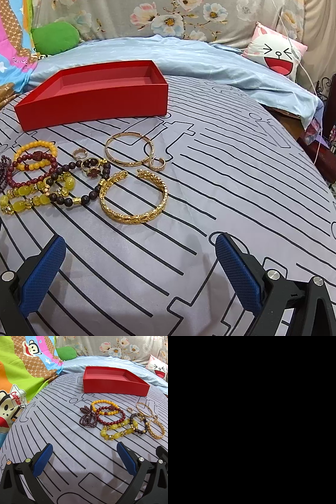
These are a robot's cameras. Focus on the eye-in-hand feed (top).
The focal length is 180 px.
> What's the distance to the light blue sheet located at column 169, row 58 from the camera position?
53.0 cm.
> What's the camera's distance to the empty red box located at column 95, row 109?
24.6 cm.
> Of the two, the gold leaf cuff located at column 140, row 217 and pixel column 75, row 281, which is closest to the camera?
Pixel column 75, row 281.
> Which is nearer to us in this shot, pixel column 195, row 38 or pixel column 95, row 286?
Pixel column 95, row 286.
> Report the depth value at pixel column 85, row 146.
21.1 cm.
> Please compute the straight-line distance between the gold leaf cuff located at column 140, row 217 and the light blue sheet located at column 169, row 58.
55.4 cm.
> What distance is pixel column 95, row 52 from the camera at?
66.5 cm.
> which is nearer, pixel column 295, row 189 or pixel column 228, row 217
Pixel column 228, row 217.
